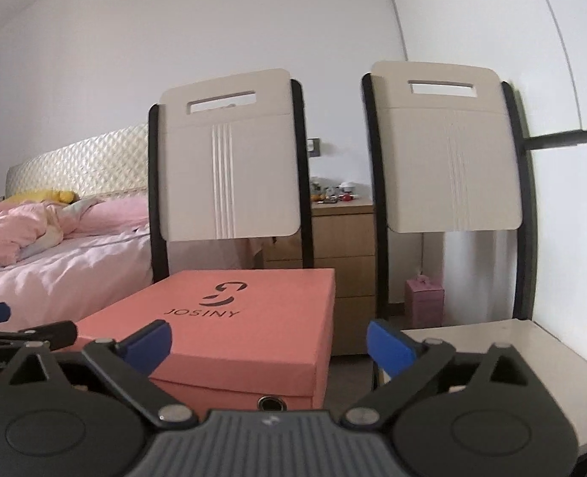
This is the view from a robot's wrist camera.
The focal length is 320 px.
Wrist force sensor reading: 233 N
Query: Point x=106, y=422 vs the point at x=344, y=250, which is nearer the lens?
Result: point x=106, y=422
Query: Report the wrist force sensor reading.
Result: The wrist force sensor reads 233 N.
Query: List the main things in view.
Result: Pink box, two beige panels, bed, wooden drawers, small pink box, gripper
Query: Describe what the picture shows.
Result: A black gripper with blue-grey tips is in front of a salmon-pink box in a bedroom, with two beige plastic panels with slots standing upright behind it and a bed to the left.
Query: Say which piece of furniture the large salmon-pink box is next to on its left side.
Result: The large salmon-pink box is next to the bed.
Query: is point x=373, y=402 behind the point at x=349, y=381 depth-wise
Result: no
